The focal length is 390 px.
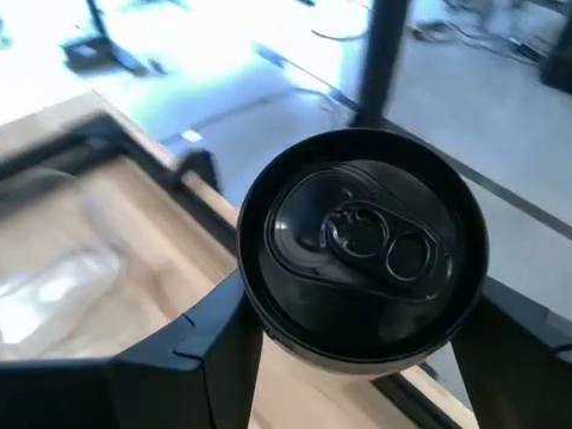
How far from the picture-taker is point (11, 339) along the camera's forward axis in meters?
0.393

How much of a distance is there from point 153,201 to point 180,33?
2.411 meters

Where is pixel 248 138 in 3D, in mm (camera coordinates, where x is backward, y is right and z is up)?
(-1894, -176, 367)

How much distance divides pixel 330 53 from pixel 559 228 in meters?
1.643

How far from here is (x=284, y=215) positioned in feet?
0.290

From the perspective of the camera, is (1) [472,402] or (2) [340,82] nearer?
(1) [472,402]

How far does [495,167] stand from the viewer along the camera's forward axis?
1.775 m

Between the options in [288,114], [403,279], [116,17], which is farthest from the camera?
[116,17]

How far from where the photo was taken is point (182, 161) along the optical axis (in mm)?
491

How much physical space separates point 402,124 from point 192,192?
171.1 centimetres

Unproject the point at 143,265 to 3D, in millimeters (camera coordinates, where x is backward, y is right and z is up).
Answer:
(-443, -157, -56)

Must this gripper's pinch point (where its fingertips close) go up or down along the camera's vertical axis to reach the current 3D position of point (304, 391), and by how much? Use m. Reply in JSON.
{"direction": "down", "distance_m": 0.145}

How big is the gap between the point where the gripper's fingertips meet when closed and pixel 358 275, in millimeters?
28

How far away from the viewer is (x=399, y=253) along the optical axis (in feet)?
0.268

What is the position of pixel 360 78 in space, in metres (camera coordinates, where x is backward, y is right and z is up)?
(-1.518, 0.300, 0.544)

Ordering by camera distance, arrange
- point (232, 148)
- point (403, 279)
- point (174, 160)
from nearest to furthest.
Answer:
point (403, 279), point (174, 160), point (232, 148)

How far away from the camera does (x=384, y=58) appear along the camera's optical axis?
1.389 m

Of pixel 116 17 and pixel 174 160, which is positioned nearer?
pixel 174 160

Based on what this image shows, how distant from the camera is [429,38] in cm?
255.0

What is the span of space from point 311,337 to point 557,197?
2.000 metres

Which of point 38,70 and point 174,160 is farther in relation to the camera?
point 38,70

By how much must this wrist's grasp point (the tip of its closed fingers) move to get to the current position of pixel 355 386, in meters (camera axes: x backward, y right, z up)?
(-0.247, 0.046, -0.142)

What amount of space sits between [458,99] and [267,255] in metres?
2.350

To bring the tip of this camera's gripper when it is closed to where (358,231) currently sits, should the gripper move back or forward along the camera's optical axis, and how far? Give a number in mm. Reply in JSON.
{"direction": "back", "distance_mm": 25}

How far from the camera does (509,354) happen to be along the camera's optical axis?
0.220ft

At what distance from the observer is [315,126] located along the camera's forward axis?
195.3 centimetres

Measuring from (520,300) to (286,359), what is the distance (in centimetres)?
32.5
